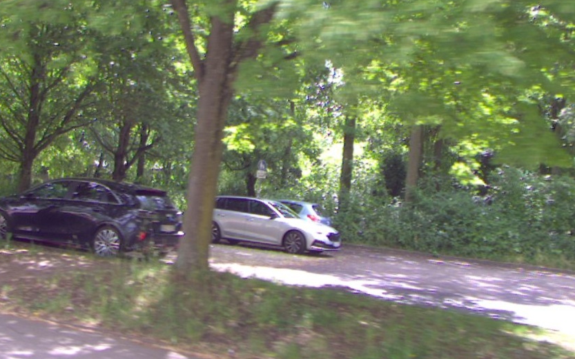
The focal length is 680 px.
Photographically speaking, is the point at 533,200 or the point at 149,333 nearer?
the point at 149,333

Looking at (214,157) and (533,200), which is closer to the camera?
(214,157)

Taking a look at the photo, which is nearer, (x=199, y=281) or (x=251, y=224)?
(x=199, y=281)

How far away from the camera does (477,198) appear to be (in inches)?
1155

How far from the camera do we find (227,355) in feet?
22.5

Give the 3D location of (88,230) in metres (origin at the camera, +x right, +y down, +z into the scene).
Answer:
(-3.60, 0.88, 11.93)

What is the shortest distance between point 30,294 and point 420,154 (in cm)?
2753

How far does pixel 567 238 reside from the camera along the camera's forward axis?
25.6 metres

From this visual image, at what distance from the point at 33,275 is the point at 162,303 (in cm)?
256

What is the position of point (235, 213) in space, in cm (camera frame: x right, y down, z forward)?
(-152, 96, 1976)

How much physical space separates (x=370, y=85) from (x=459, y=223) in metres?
22.8

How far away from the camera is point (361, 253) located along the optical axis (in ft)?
74.7

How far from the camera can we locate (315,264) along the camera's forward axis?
16.3 meters

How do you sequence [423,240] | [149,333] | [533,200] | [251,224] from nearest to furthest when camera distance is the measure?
[149,333], [251,224], [423,240], [533,200]

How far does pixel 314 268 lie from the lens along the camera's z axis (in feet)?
50.6

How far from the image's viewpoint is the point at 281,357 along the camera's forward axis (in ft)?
22.5

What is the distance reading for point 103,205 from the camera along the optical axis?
38.8ft

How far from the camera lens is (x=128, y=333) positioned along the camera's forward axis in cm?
724

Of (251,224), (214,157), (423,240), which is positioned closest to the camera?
(214,157)

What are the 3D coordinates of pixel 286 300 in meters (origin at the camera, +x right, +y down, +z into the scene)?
(-0.03, 1.44, 8.42)

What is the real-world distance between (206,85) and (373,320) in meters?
3.54

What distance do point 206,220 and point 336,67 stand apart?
193 inches

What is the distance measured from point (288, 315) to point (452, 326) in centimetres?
190
